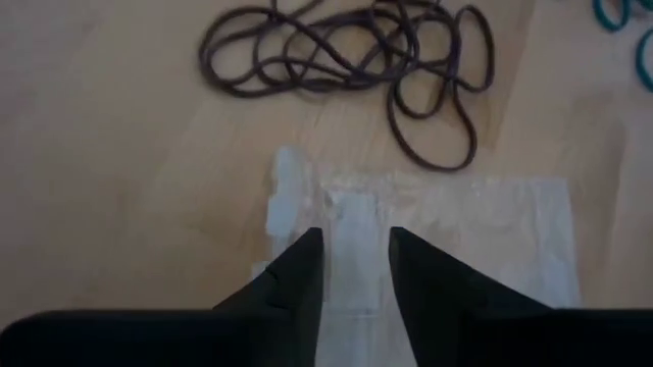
In camera coordinates, the surface at (27,29) has a depth of 11.0 cm.
Relative to the camera, the surface at (288,287) sits at a depth of 6.7 cm.
The distance from the surface at (79,52) to the surface at (227,306) is 11.0 cm.
